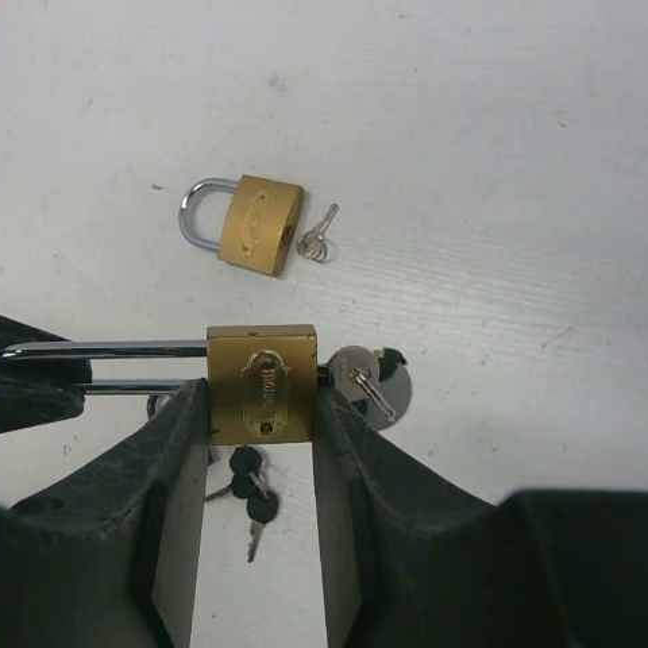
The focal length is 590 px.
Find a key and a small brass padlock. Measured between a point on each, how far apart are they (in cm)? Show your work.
Key: pixel (262, 506), depth ≈ 41.2 cm
Small brass padlock: pixel (262, 357), depth ≈ 13.5 cm
Difference across the image ≈ 12.1 cm
Depth difference = 41.2 - 13.5 = 27.7 cm
Distance = √(difference across the image² + depth difference²) = √(12.1² + 27.7²) = 30.2 cm
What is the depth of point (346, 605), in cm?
8.5
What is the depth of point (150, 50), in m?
0.512
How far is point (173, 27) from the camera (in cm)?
50.3
